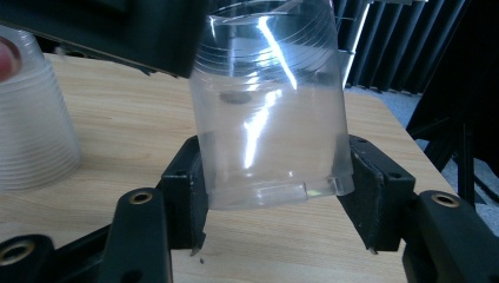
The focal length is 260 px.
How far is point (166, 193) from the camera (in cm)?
6.9
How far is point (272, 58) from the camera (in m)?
0.07
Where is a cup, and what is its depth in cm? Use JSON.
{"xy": [271, 106], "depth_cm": 7.6}
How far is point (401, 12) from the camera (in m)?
1.81
